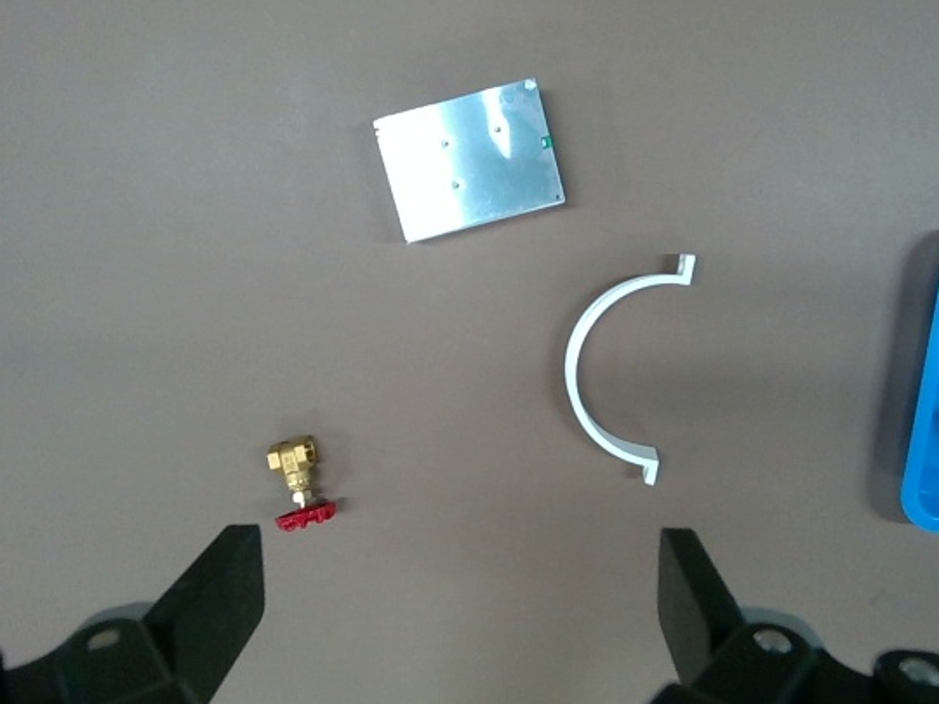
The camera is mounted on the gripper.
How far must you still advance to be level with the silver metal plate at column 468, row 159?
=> 37.5 cm.
